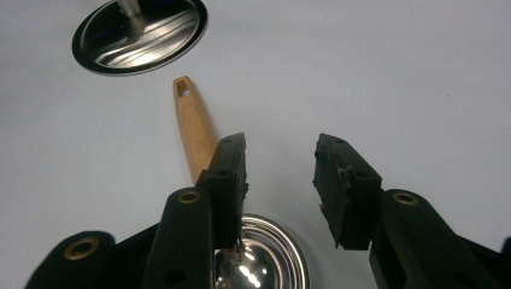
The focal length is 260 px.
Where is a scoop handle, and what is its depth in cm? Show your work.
Pixel: (193, 123)
Opposite edges: (179, 131), (212, 123)
Apparent span = √((212 - 179)² + (131 - 123)²) = 34 px
Actual span ≈ 2.5 cm
Depth = focal length × actual span / apparent span = 260 × 2.5 / 34 = 19.1 cm
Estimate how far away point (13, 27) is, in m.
0.307
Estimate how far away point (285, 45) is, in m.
0.253
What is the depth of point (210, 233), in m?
0.060
